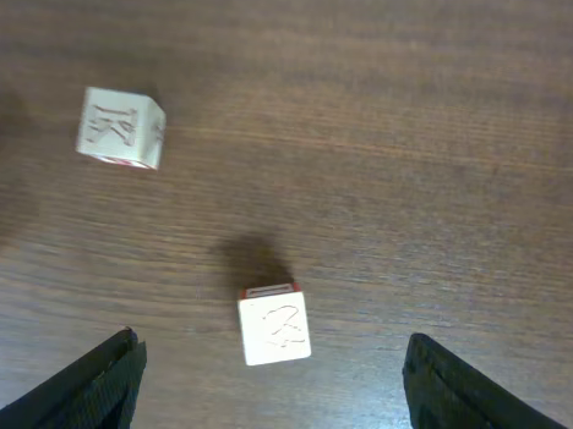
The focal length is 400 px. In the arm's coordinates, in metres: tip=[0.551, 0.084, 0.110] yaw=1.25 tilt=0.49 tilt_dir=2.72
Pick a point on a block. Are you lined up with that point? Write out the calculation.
Block: at (272, 312)
Where the gripper would land: (261, 295)
Gap right in the picture ≈ 0.005 m
Gap up in the picture ≈ -0.008 m
Picture right, in the arm's axes = (cos(yaw), sin(yaw)) = (cos(1.25), sin(1.25)) = (0.315, 0.949)
Picture up, in the arm's axes = (-sin(yaw), cos(yaw)) = (-0.949, 0.315)
Move = gap right × picture right + gap up × picture up = 0.005 × (0.315, 0.949) + (-0.008) × (-0.949, 0.315) = (0.009, 0.002) m
New position = tip + move = (0.551, 0.084) + (0.009, 0.002) = (0.560, 0.086) m
Length of the move = √(0.009² + 0.002²) = 0.009 m
Lined up (within 0.02 m)? 0.009 < 0.02, so yes
